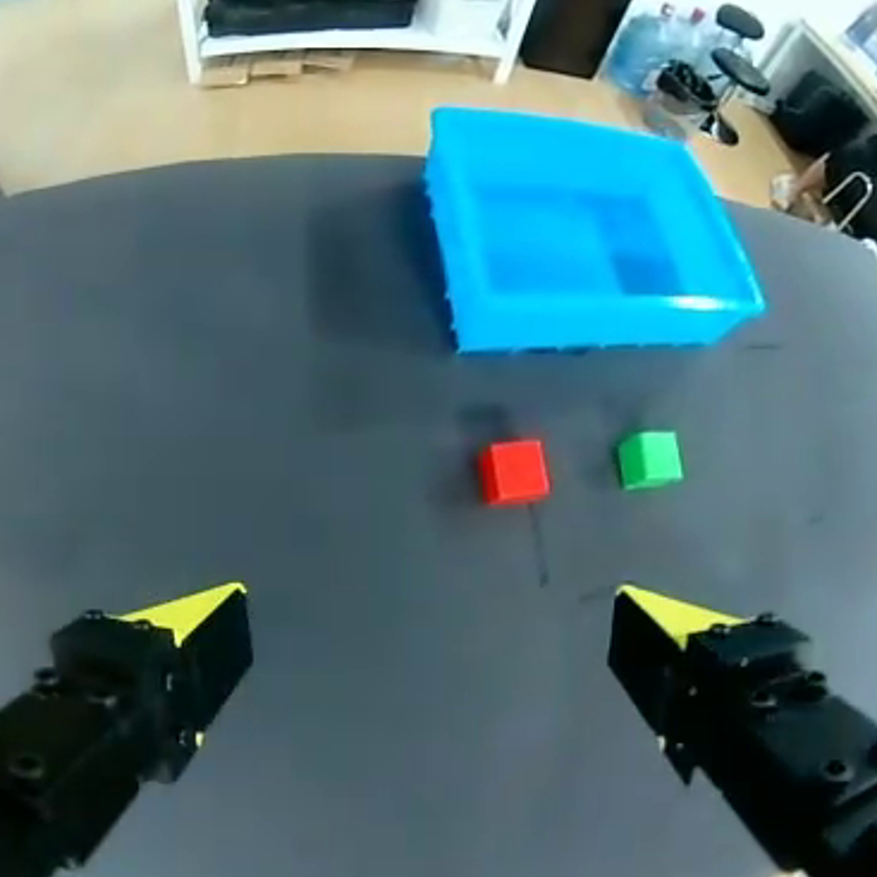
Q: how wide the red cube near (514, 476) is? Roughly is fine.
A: I'd estimate 4 centimeters.
